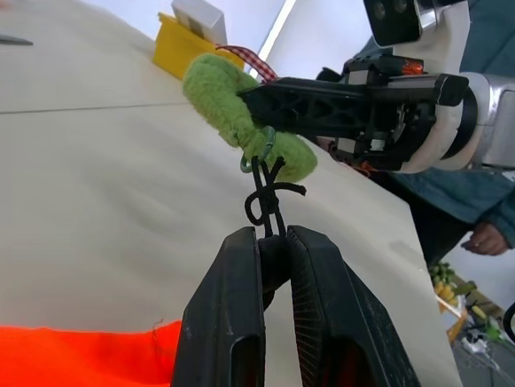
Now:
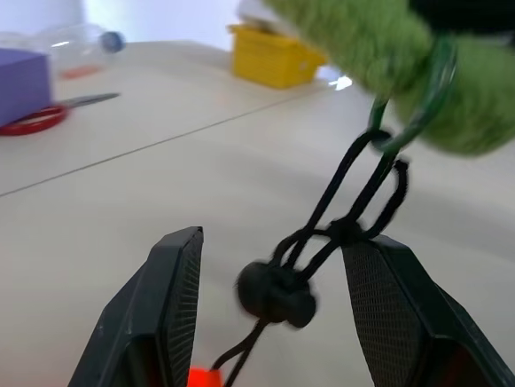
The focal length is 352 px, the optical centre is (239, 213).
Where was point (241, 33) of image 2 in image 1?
[169, 24]
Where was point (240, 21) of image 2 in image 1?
[174, 14]
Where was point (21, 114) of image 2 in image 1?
out of view
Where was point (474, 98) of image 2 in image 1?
moved
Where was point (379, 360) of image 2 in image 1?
on the gripper
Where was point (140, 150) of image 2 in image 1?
[62, 110]
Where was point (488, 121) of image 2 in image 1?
moved
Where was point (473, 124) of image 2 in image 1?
moved
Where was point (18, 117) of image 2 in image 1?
out of view
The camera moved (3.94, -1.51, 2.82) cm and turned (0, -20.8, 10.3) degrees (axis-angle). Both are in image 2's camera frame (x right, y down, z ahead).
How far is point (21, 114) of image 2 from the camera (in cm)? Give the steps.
Match in image 1: out of view, so can't triangulate
Depth by eye ≈ 32.7 cm
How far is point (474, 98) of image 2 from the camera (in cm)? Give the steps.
Match in image 1: it moved, so can't triangulate
Depth by eye ≈ 6.3 cm
